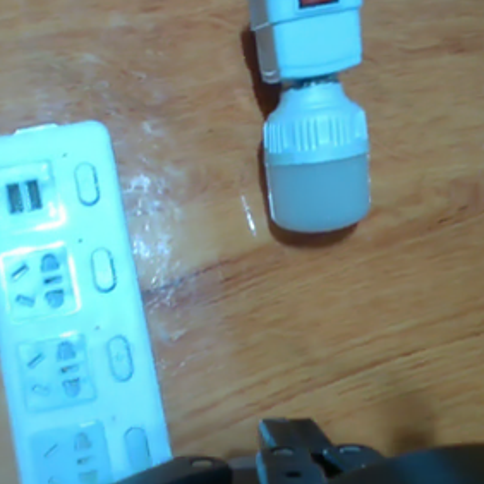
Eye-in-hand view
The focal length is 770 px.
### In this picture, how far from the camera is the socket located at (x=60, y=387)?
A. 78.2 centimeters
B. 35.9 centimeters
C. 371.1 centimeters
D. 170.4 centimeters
B. 35.9 centimeters

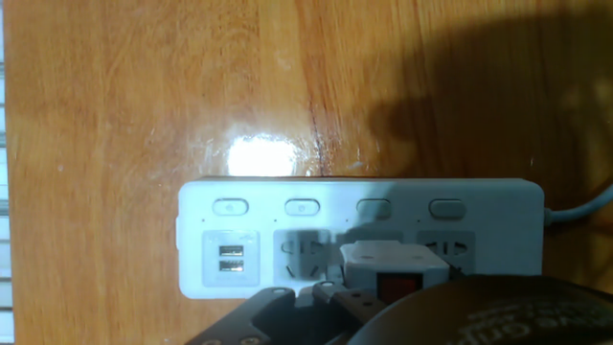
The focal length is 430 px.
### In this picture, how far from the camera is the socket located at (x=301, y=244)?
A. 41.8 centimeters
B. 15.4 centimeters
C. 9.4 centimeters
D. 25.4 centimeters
D. 25.4 centimeters

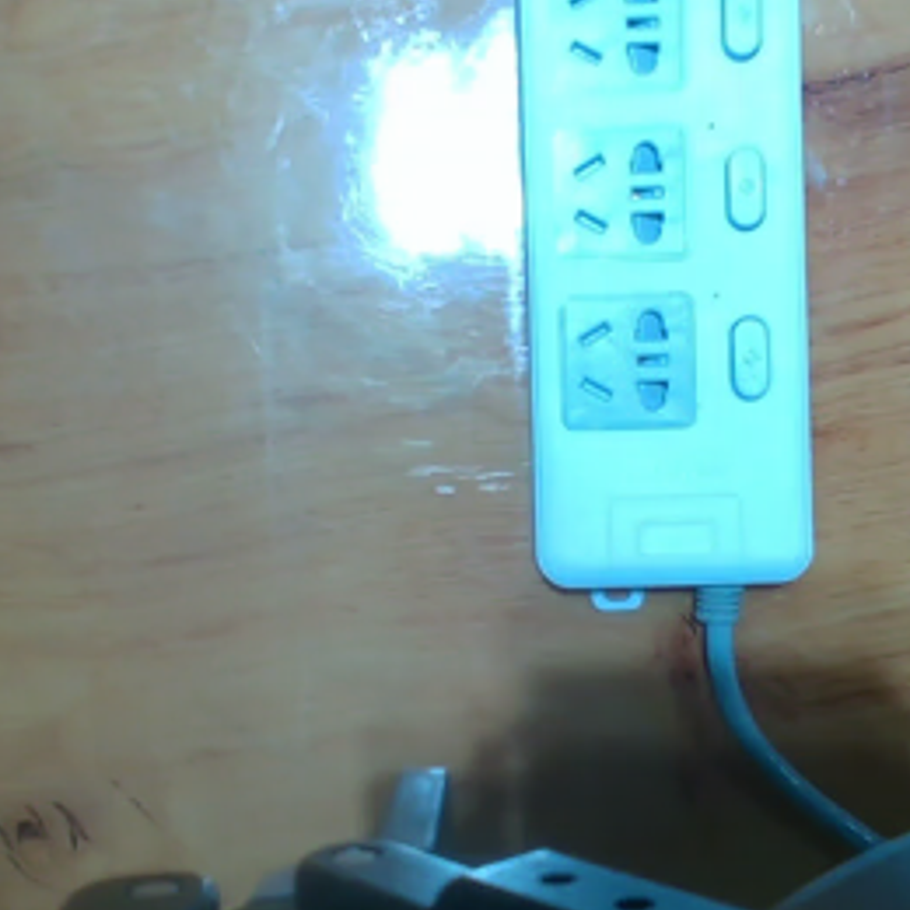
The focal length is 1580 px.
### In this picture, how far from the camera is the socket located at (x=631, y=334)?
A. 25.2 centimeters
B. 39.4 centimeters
B. 39.4 centimeters

